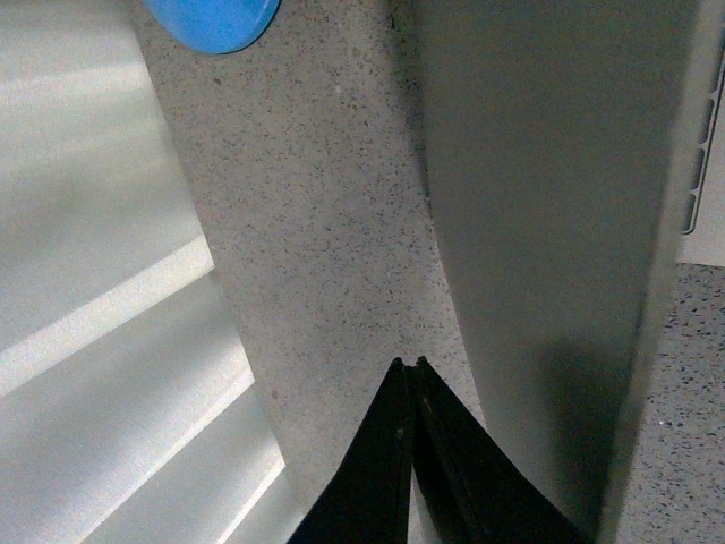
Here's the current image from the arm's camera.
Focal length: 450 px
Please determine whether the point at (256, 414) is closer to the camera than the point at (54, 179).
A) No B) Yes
A)
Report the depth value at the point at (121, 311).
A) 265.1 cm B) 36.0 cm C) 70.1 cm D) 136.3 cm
B)
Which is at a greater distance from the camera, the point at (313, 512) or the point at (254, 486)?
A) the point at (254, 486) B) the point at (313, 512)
A)
